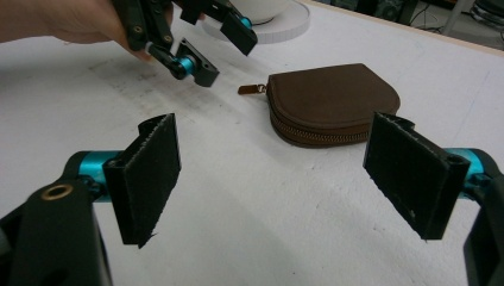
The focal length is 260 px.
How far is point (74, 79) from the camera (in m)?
0.29
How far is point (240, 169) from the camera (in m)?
0.20
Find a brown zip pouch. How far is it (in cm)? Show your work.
Pixel: (326, 100)
Edge pixels: (269, 114), (398, 97)
Size in pixels = √((398 - 269)² + (114 - 97)²) = 130 px
Real size ≈ 10.7 cm
Distance = focal length × real size / size in pixels = 260 × 10.7 / 130 = 21.4 cm
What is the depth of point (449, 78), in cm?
28.0
